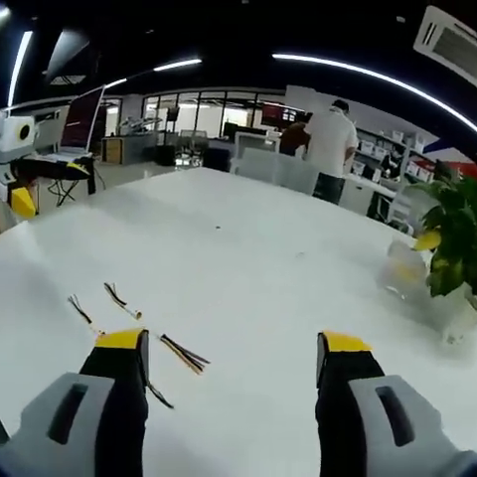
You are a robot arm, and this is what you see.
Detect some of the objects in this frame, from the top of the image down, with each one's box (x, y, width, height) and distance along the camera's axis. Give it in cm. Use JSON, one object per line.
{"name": "dark monitor screen", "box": [61, 86, 42, 64], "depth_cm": 52.7}
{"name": "dark monitor screen", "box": [261, 104, 44, 24], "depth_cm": 267.7}
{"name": "dark monitor screen", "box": [166, 106, 14, 16], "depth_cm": 417.8}
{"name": "dark monitor screen", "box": [223, 122, 44, 19], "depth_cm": 457.2}
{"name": "office chair", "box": [191, 130, 18, 29], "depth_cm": 481.0}
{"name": "office chair", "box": [235, 132, 45, 27], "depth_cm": 195.4}
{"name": "office chair", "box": [230, 147, 48, 38], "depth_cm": 108.9}
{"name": "office chair", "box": [202, 148, 29, 24], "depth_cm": 441.1}
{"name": "office chair", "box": [276, 153, 43, 42], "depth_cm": 100.3}

